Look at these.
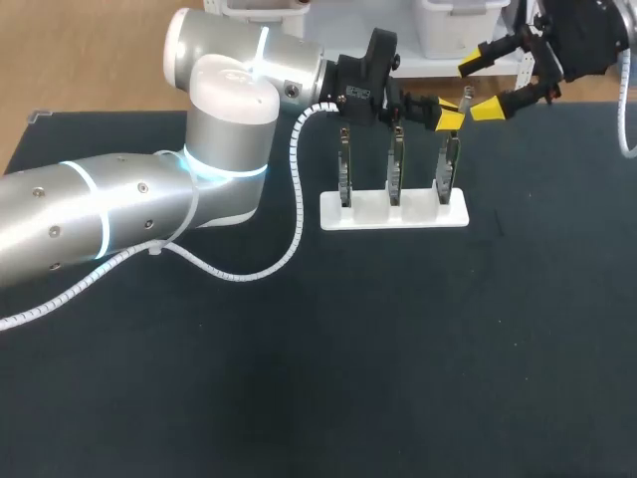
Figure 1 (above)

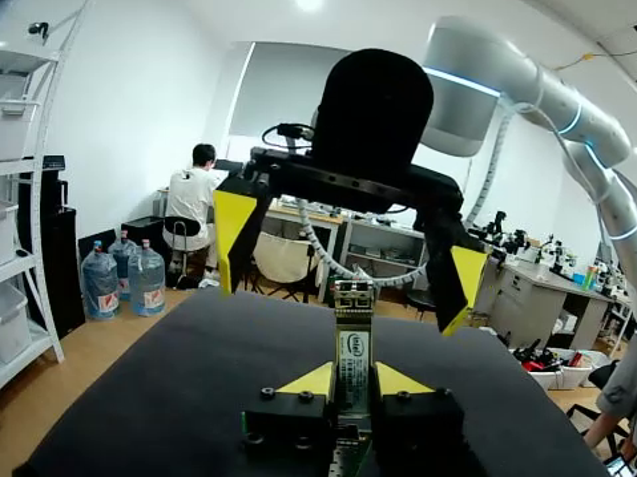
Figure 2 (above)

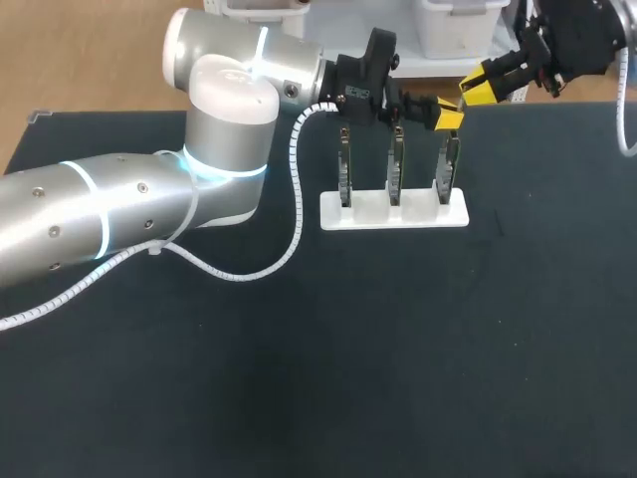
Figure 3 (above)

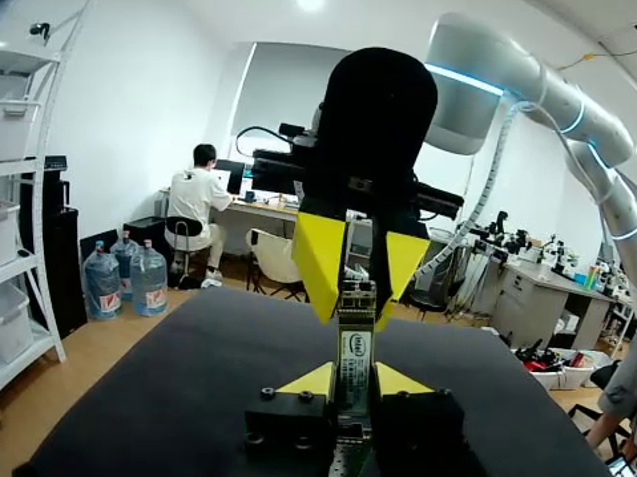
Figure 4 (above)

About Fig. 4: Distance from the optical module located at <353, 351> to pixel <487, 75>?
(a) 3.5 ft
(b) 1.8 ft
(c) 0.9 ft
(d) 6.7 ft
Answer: (c) 0.9 ft
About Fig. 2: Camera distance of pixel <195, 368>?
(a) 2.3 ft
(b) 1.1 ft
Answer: (b) 1.1 ft
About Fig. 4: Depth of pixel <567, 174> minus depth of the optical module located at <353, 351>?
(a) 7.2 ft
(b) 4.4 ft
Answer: (a) 7.2 ft
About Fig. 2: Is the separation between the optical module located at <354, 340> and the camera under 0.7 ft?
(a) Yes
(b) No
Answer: (a) Yes
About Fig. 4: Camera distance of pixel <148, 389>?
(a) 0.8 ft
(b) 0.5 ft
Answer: (a) 0.8 ft
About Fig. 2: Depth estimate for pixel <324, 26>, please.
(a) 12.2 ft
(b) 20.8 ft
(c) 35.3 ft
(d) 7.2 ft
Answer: (d) 7.2 ft
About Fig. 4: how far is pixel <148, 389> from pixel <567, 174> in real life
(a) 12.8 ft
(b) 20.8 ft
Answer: (a) 12.8 ft
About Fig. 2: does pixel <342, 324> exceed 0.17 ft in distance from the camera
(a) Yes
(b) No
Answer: (a) Yes
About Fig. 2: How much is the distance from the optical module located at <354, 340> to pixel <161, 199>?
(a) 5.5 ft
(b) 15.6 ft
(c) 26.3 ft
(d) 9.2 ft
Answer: (d) 9.2 ft
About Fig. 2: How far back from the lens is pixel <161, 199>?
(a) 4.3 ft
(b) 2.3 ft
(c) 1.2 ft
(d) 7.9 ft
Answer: (d) 7.9 ft
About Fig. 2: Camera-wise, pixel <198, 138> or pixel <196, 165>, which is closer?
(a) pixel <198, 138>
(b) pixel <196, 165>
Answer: (b) pixel <196, 165>
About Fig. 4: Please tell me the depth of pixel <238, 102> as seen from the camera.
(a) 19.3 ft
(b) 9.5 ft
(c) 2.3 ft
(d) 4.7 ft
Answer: (b) 9.5 ft
